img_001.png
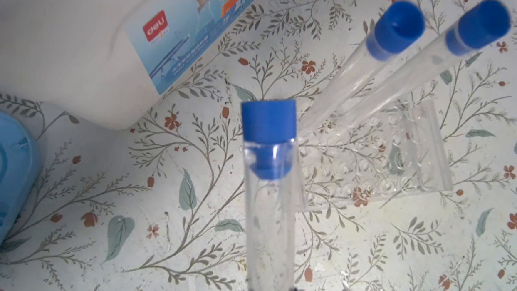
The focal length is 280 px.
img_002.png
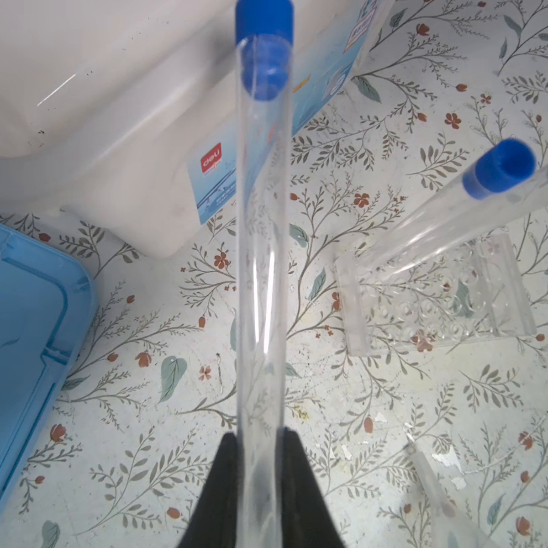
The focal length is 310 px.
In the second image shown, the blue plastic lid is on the right.
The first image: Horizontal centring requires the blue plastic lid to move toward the left.
